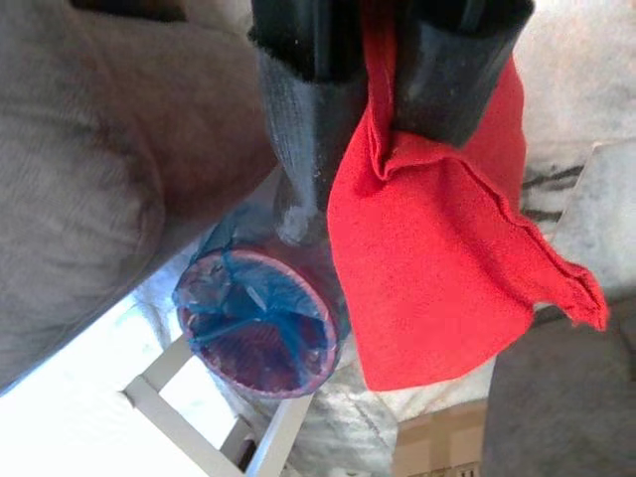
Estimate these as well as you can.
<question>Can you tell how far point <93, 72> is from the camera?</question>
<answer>25.1cm.</answer>
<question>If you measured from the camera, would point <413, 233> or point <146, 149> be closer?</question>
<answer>Point <413, 233>.</answer>
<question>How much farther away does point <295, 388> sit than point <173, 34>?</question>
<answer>19.9cm.</answer>
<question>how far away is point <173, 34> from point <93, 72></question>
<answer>22.1cm.</answer>
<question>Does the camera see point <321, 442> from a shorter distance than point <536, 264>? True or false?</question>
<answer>False.</answer>
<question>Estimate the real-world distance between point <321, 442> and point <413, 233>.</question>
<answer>111.4cm.</answer>
